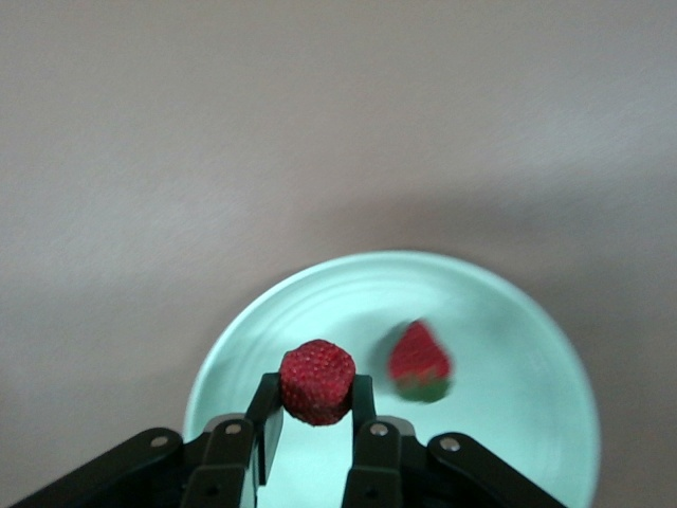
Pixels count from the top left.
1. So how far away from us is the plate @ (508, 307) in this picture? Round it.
around 20 centimeters
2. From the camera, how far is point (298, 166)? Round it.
around 21 centimeters
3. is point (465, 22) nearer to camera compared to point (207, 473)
no
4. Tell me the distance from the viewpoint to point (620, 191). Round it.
around 21 centimeters
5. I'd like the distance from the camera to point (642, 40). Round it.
around 21 centimeters
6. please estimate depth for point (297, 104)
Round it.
around 21 centimeters
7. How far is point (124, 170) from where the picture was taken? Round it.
around 21 centimeters
